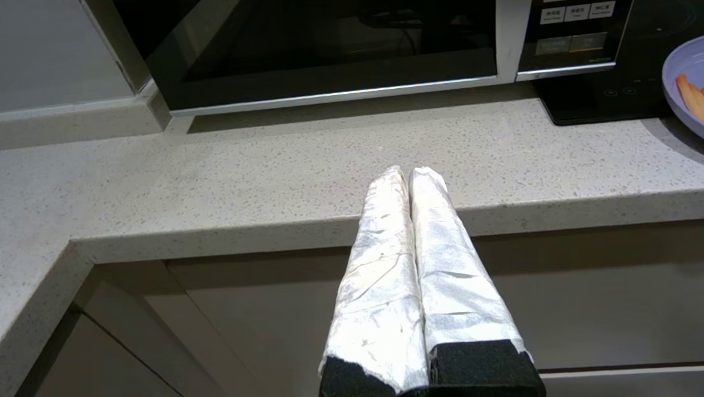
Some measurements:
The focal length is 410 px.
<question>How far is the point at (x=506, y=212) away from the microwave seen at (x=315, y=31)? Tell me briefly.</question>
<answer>Estimated: 25.3cm.</answer>
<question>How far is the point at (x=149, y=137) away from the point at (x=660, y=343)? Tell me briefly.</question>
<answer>Estimated: 69.7cm.</answer>
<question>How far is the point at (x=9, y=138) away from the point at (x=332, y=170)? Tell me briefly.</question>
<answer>Estimated: 44.8cm.</answer>
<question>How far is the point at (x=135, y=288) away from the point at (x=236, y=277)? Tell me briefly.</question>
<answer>Estimated: 13.9cm.</answer>
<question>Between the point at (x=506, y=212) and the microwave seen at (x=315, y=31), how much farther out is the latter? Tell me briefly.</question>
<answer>By about 6.1cm.</answer>
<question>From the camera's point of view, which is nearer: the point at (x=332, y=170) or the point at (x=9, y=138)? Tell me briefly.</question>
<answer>the point at (x=332, y=170)</answer>
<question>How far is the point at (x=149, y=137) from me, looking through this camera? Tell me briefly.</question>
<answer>About 52.4cm.</answer>
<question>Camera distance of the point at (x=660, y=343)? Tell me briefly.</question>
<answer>The camera is 50.4cm from the point at (x=660, y=343).</answer>
